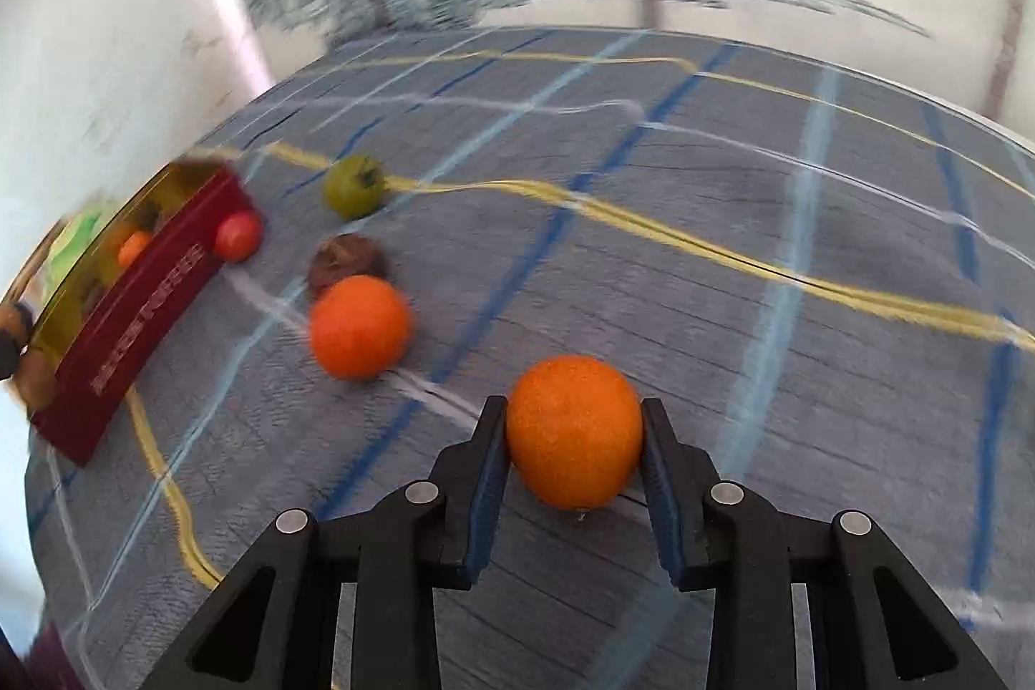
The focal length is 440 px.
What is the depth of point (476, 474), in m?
0.085
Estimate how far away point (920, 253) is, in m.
0.167
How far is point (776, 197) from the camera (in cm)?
19.7
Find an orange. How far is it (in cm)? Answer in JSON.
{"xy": [574, 430], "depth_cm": 9.7}
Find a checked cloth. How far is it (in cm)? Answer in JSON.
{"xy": [785, 239], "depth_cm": 18.2}
